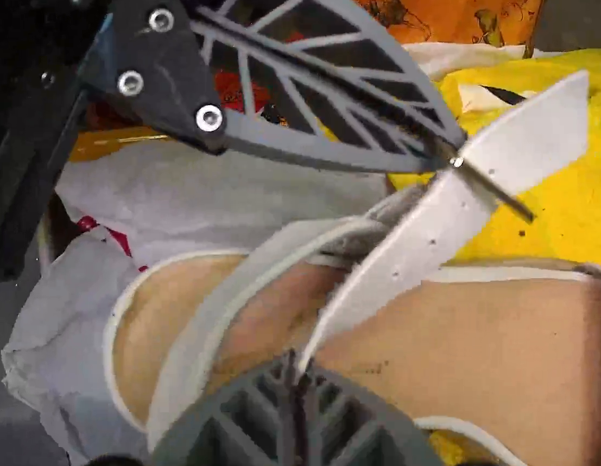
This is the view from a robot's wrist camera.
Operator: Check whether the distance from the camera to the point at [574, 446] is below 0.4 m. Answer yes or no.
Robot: Yes
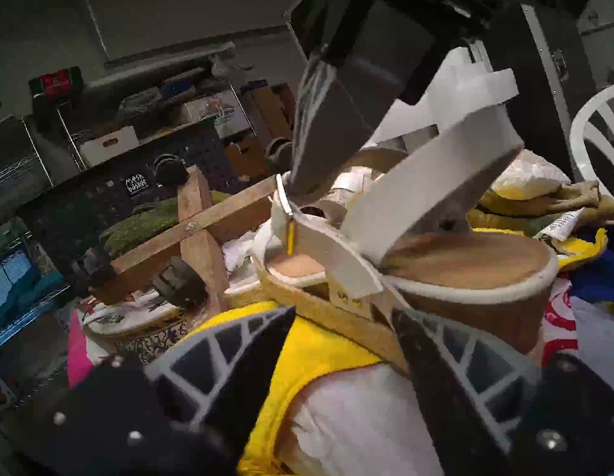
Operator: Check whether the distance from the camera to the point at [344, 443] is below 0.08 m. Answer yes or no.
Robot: No
